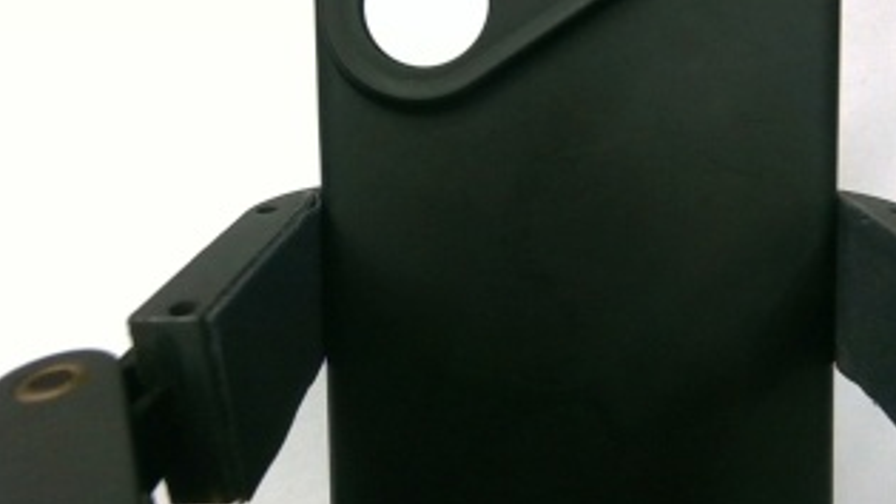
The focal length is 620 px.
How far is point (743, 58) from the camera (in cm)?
8.0
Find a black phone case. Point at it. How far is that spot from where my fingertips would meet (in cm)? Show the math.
Where the fingertips would meet: at (576, 221), depth: about 11.4 cm
Black phone case: at (578, 180), depth: about 8.3 cm
Ahead = object depth - fingertip depth = 8.3 - 11.4 = -3.1 cm
Right of the fingertips: about -0.2 cm
Down from the fingertips: about -0.7 cm
Total distance = sqrt(ahead^2 + right^2 + down^2) = sqrt((-3.1)^2 + (-0.2)^2 + (-0.7)^2) = 3.2 cm
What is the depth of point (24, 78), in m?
0.252
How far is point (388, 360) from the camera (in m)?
0.084
